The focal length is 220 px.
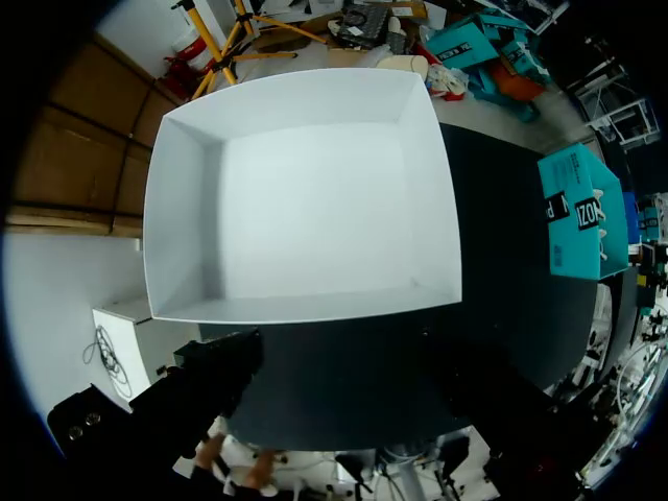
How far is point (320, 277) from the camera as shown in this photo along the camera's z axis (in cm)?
34.5

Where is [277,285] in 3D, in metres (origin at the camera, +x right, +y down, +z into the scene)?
(-0.101, 0.047, 0.344)

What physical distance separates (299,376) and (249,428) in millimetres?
211

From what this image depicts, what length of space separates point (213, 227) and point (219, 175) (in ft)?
0.31

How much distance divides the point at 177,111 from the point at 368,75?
274 millimetres

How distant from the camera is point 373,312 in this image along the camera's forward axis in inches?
8.38

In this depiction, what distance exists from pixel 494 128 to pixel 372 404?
1800 millimetres

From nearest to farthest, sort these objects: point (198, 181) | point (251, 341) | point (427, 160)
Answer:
point (251, 341)
point (427, 160)
point (198, 181)

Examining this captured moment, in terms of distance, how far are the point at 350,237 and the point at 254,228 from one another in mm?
158

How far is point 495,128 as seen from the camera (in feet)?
3.68

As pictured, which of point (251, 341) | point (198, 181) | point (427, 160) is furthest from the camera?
point (198, 181)

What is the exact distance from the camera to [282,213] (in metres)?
0.34

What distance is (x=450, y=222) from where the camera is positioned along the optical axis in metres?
0.22

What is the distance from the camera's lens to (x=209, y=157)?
0.34m

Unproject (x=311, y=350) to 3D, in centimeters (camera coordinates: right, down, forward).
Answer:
(-4.8, 15.8, 34.7)

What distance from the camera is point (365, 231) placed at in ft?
1.13

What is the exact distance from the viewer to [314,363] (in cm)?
34.7

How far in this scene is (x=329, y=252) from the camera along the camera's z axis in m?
0.34

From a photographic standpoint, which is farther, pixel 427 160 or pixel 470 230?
pixel 470 230

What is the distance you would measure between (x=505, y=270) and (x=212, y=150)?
24.48 inches

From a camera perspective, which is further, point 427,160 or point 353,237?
point 353,237

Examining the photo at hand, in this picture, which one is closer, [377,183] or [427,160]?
[427,160]

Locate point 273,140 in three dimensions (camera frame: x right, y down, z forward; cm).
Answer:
(-11.6, -20.5, 33.9)
